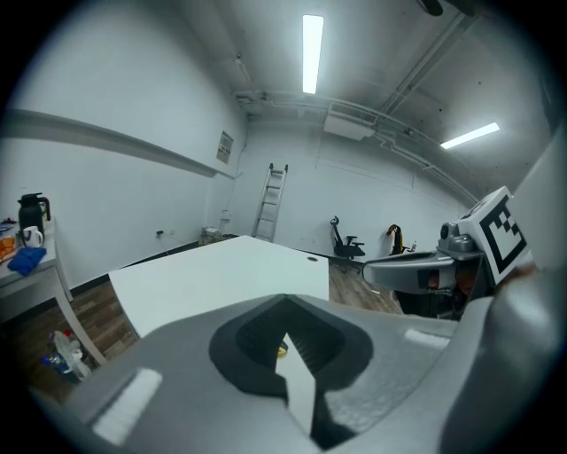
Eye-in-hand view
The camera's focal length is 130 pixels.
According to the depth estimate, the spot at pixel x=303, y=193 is 8.8ft from the camera.
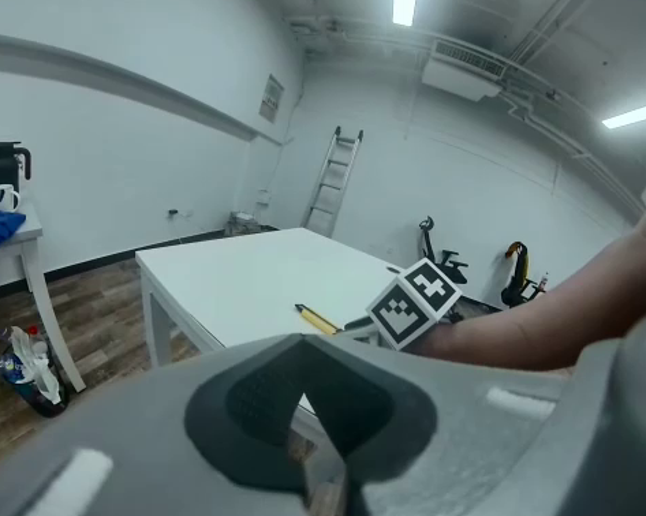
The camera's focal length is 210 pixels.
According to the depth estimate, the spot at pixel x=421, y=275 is 0.8ft from the camera.
